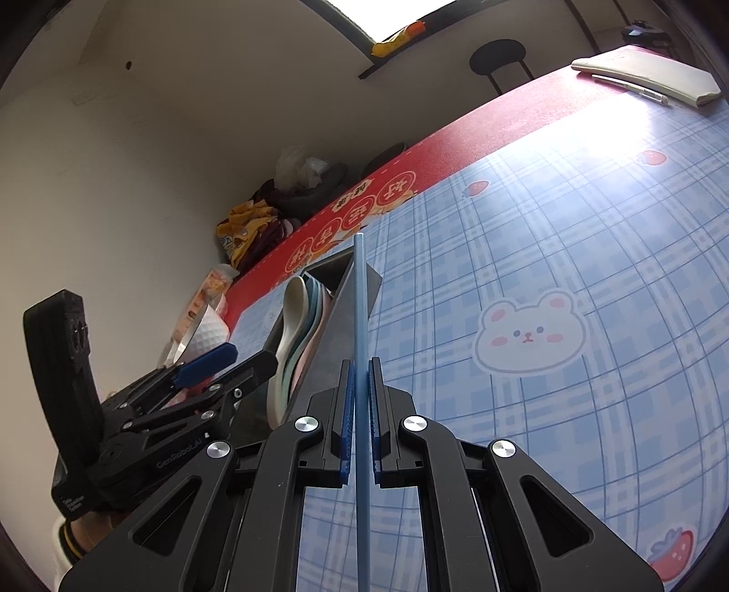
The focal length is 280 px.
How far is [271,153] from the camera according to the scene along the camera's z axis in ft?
3.76

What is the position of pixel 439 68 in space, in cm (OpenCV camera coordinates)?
(31.2, -91.0, 77.3)

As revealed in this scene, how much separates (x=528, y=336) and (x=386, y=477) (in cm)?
11.1

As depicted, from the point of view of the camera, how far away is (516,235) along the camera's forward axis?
17.5 centimetres

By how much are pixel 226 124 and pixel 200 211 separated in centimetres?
47.4

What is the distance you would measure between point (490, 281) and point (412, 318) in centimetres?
6.4

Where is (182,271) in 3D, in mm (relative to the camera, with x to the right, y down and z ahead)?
(-644, -118, 883)

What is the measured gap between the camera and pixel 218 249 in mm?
1030

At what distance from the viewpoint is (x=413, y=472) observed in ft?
0.21

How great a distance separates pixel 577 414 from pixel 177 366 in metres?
0.25

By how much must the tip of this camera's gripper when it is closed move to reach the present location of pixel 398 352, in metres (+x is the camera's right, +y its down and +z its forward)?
(0.026, -0.002, 0.065)

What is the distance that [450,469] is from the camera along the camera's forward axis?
0.190 ft

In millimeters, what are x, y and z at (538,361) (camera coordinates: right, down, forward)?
(90, 29, 119)

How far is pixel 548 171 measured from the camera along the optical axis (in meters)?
0.18

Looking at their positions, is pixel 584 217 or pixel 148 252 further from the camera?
pixel 148 252

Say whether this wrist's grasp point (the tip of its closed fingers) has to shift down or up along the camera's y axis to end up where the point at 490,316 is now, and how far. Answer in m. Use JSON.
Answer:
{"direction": "up", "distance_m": 0.028}

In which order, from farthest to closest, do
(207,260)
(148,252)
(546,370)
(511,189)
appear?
(207,260)
(148,252)
(511,189)
(546,370)

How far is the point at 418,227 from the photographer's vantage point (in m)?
0.27

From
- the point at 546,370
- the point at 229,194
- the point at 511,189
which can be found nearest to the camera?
the point at 546,370

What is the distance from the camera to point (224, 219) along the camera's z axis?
1.09 m

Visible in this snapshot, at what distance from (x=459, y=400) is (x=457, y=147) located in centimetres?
33.5

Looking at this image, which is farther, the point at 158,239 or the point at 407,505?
the point at 158,239

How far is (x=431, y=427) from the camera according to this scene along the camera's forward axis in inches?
2.94

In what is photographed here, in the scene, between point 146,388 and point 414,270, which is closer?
point 146,388

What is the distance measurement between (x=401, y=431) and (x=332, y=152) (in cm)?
127.3

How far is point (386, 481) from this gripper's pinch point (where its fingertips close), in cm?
6.5

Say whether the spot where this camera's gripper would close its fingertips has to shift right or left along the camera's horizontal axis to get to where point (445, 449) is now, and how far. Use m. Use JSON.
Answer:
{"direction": "right", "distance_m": 0.022}
